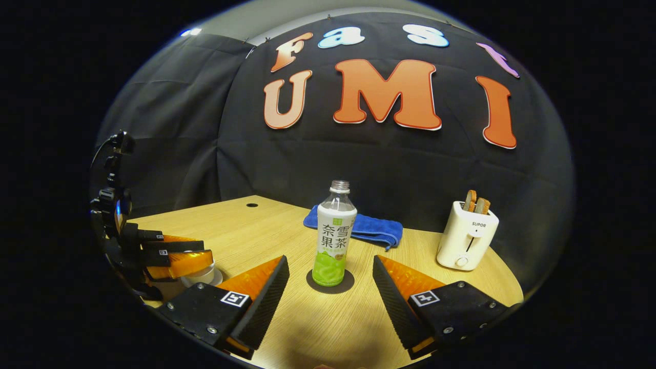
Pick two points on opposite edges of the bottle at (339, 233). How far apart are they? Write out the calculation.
True size ~ 4.8 cm
Edge pixels: (318, 232), (351, 234)
Apparent size = sqrt((351 - 318)**2 + (234 - 232)**2) = 33 px
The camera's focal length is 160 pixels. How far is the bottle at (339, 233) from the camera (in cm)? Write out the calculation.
Depth = focal length * true size / apparent size = 160 * 4.8 / 33 = 23.3 cm
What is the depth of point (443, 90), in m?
0.32
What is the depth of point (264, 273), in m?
0.10
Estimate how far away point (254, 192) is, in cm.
78.4
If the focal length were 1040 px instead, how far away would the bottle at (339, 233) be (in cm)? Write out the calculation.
Depth = focal length * true size / apparent size = 1040 * 4.8 / 33 = 151.3 cm
